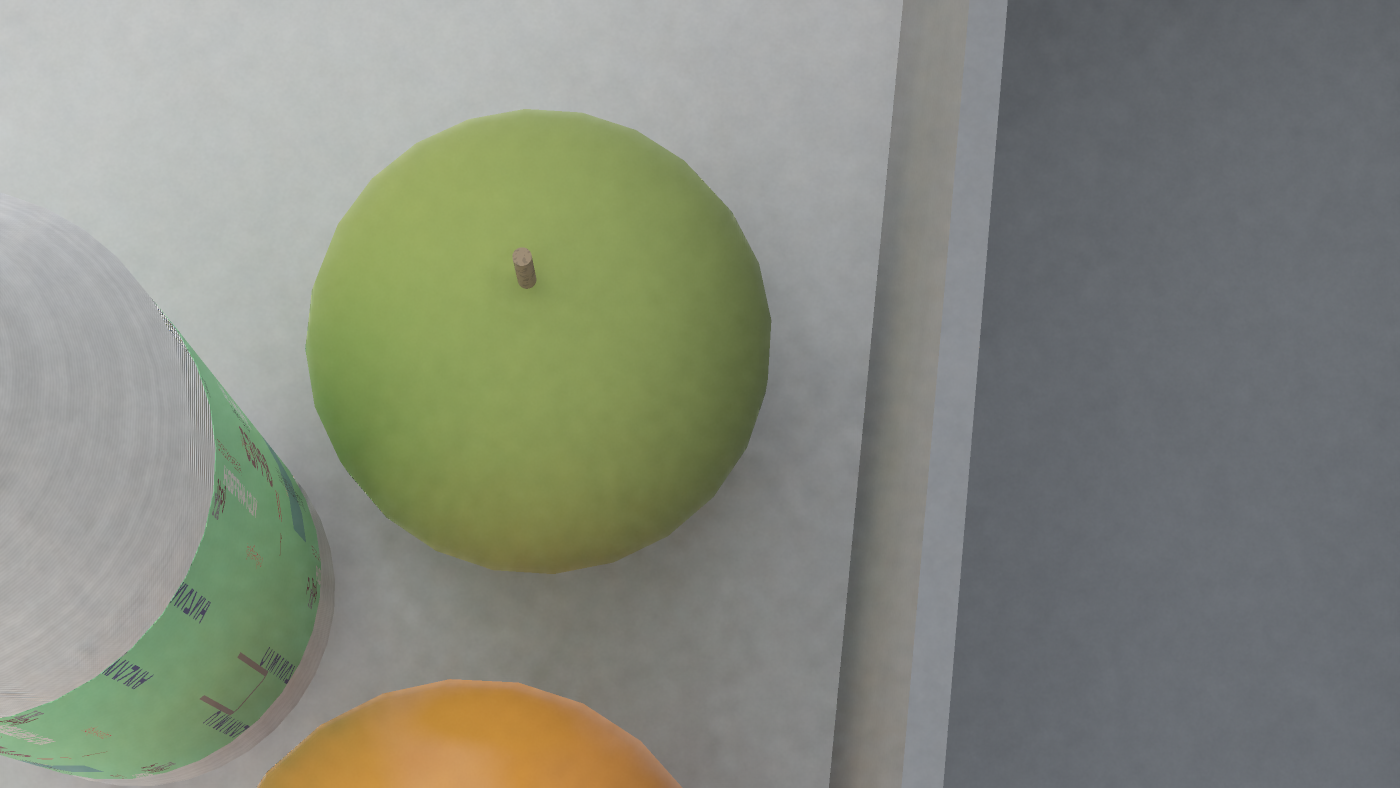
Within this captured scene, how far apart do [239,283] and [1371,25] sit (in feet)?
0.628

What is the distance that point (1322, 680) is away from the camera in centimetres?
34.4

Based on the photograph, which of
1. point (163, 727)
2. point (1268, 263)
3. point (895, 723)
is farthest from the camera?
point (1268, 263)

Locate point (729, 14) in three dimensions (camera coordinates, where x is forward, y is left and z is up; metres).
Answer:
(0.373, -0.005, 0.064)

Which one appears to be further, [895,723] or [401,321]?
[401,321]

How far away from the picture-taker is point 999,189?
1.191 feet

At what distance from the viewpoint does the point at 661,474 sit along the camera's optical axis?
306 millimetres

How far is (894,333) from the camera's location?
306 millimetres

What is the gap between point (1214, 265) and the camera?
0.360 m

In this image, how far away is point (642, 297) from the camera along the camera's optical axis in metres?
0.299

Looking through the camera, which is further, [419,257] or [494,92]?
[494,92]

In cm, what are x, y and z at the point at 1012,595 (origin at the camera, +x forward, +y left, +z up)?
(34.7, -4.9, -3.1)

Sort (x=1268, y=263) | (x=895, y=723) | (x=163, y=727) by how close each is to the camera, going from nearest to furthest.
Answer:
(x=895, y=723), (x=163, y=727), (x=1268, y=263)

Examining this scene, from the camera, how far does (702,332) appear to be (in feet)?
0.995

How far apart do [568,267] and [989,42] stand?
0.249 feet

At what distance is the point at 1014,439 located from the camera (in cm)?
35.3

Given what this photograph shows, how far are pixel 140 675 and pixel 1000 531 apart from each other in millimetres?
142

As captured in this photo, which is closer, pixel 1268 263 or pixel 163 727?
pixel 163 727

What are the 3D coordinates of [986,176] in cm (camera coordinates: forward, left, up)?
(24.0, -3.1, 2.3)

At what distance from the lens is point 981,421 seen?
0.353m

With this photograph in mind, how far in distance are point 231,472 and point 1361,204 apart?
0.637 ft

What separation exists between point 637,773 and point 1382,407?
0.460 ft

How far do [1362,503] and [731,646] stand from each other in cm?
10.2
